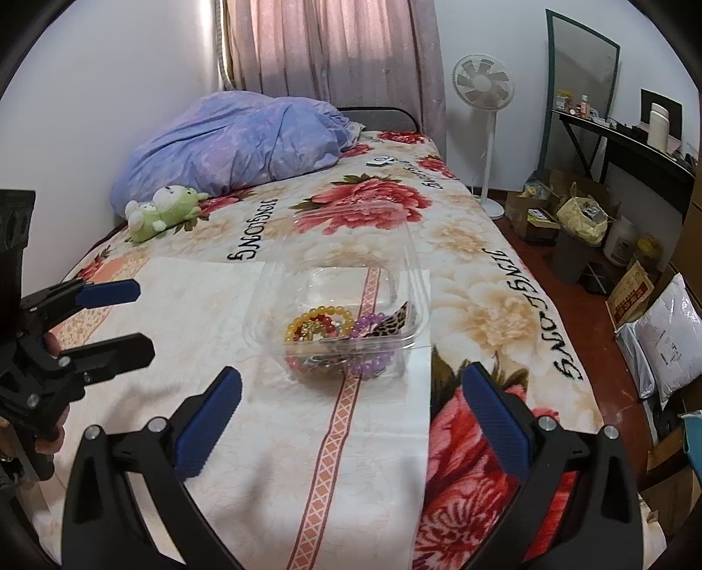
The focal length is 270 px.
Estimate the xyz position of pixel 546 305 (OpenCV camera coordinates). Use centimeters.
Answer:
(27.6, 1.8, 30.7)

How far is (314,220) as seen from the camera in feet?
1.613

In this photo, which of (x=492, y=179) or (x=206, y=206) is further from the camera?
(x=492, y=179)

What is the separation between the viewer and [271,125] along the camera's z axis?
70.6cm

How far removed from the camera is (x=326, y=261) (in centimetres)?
38.7

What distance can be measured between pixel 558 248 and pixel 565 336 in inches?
37.38

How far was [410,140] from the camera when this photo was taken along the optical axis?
1164mm

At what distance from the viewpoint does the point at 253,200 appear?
0.649 metres

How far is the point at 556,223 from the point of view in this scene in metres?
1.080

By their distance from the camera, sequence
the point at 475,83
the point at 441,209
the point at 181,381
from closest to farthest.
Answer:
the point at 181,381, the point at 441,209, the point at 475,83

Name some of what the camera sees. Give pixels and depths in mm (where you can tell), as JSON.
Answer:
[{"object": "bed", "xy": [492, 281], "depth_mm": 339}, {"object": "floral bedspread", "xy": [478, 246], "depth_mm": 423}, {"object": "pale cloth", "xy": [281, 439], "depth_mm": 198}, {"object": "jewelry", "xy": [338, 327], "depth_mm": 284}, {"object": "clear box", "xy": [408, 307]}]

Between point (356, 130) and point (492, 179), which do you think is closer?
point (356, 130)

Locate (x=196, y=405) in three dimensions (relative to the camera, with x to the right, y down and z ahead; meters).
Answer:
(-0.052, 0.038, 0.074)

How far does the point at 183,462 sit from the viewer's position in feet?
0.179

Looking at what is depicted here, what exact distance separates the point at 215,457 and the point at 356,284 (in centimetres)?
25.5

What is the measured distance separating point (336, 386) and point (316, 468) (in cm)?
8.3

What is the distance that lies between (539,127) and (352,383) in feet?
6.128

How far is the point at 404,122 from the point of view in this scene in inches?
51.03
